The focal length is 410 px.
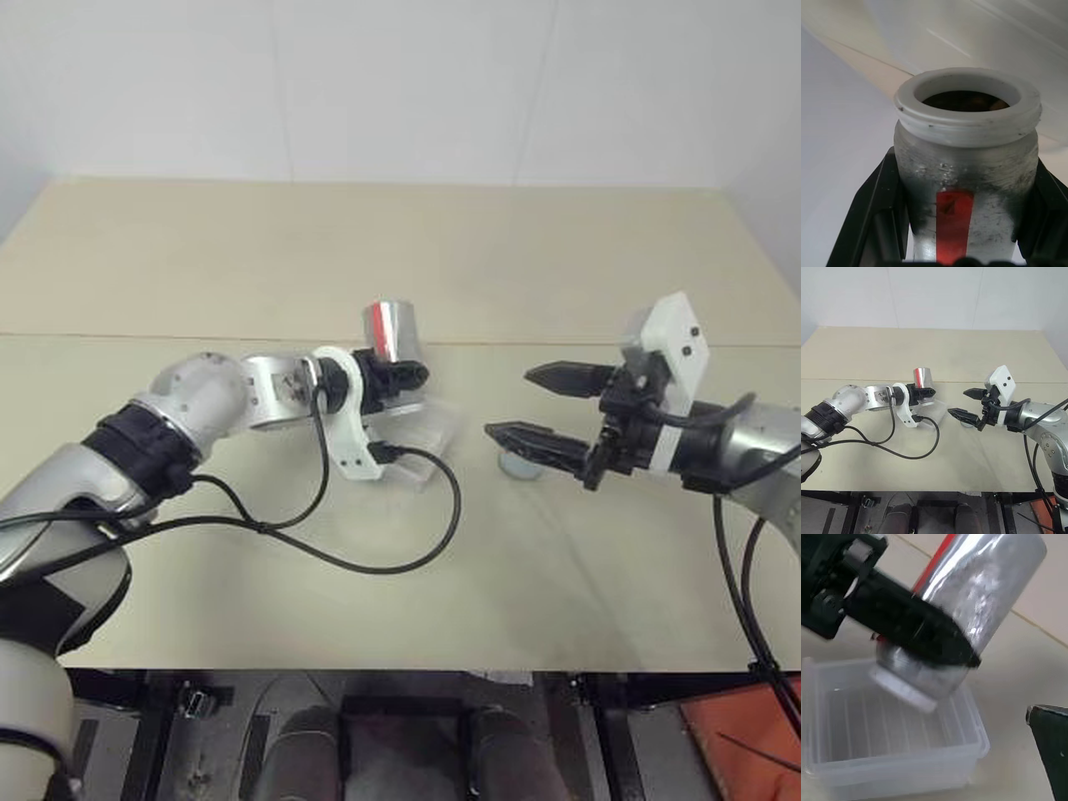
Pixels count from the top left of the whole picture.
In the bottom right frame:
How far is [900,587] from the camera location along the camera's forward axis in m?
0.199

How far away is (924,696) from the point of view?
222mm

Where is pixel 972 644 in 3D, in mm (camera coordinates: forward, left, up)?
(218, -19, 12)

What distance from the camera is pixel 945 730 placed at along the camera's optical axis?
0.280m

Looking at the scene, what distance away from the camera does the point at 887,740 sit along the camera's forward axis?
0.270m

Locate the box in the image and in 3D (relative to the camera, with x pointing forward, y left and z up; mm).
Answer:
[892,741], at (270, 28, -49)

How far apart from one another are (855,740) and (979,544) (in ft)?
0.477

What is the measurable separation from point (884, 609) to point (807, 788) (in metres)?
0.126

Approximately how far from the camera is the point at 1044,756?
0.102 m

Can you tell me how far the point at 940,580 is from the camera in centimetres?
21.6

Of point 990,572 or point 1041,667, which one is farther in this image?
point 1041,667

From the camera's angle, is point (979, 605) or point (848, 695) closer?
point (979, 605)

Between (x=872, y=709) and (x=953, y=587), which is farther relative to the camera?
(x=872, y=709)

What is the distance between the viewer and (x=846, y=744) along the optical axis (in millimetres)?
267

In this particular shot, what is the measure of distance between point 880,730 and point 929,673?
81 mm

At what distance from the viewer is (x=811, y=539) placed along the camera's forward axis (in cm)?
18.6

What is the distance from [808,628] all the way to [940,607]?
0.068 metres

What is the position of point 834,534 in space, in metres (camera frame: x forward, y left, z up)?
(0.191, 0.048, 0.064)
